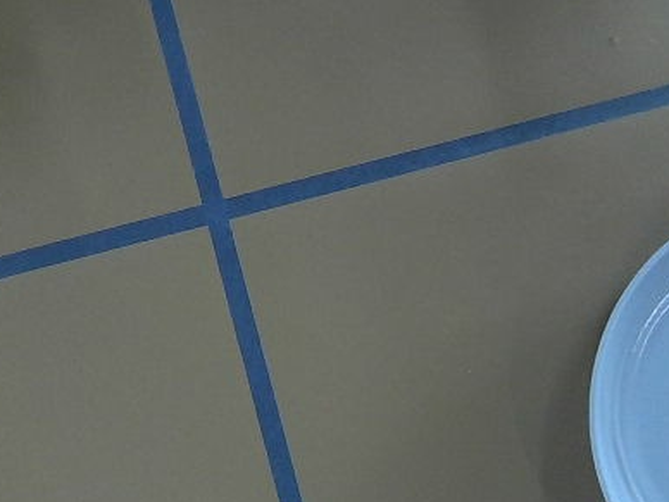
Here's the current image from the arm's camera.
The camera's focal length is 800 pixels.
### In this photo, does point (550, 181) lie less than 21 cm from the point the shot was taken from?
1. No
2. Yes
1.

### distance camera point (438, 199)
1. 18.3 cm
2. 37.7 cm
2.

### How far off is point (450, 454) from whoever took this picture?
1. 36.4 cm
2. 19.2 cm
1.

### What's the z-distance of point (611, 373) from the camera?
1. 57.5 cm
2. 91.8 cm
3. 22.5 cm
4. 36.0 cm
4.

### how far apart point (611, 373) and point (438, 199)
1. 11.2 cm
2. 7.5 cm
1.

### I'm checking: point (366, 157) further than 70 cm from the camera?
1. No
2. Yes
1.

